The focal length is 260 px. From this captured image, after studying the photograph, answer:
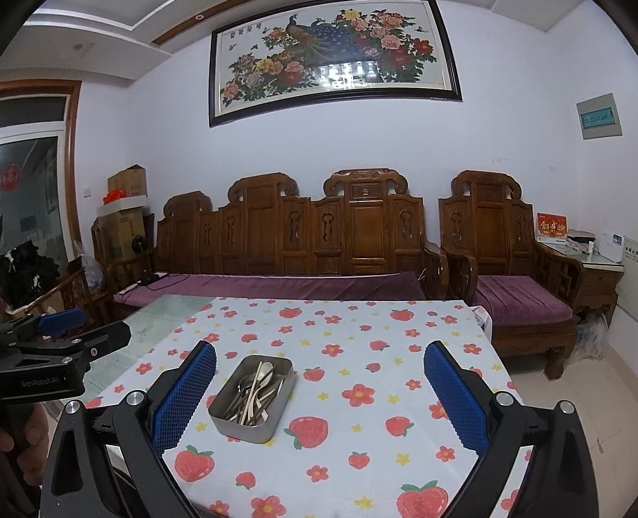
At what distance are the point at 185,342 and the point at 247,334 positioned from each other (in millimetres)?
209

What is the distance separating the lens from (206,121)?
1693mm

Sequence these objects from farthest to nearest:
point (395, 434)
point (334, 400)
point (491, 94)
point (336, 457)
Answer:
point (491, 94) → point (334, 400) → point (395, 434) → point (336, 457)

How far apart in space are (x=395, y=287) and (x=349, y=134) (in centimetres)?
98.6

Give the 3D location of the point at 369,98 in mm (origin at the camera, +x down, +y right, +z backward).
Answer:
(-1044, 321, -1414)

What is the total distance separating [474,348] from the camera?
1.879ft

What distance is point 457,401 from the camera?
0.076m

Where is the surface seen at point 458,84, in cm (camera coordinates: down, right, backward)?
(-116.7, 90.9, -122.6)

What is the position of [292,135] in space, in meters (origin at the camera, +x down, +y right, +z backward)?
(-0.834, -0.176, -1.588)

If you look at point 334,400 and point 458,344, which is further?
point 458,344

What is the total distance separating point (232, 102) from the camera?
62.98 inches

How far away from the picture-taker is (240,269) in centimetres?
175.6

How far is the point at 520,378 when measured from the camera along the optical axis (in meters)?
0.823

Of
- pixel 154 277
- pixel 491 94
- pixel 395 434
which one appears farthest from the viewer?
pixel 154 277

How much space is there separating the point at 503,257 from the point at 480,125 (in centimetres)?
87.6

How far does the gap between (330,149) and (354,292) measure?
0.921 m

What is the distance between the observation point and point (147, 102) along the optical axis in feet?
5.776

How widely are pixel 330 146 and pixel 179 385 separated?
167.2 cm

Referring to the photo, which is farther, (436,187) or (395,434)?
(436,187)

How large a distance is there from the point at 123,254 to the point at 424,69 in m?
2.622

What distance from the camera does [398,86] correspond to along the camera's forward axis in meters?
1.335

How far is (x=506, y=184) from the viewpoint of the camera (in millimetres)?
1289

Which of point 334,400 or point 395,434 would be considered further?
point 334,400
